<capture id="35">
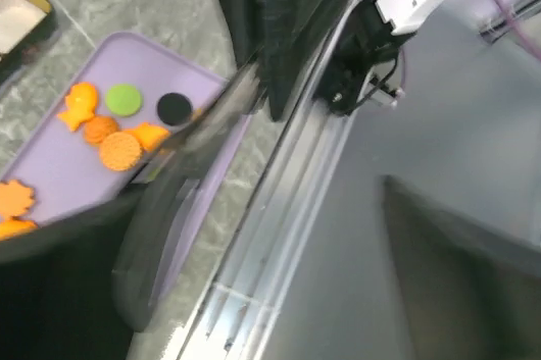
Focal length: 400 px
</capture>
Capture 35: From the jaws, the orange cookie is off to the left as seen in the photo.
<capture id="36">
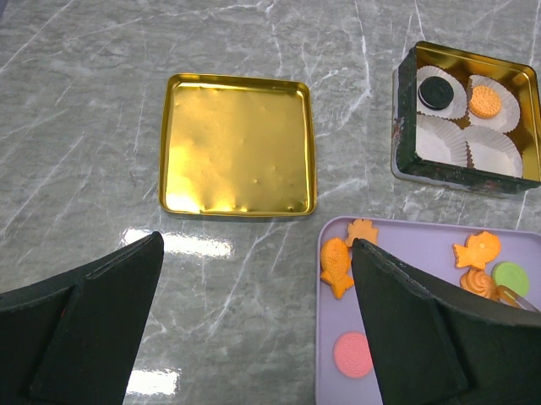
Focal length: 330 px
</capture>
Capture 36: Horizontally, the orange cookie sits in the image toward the right.
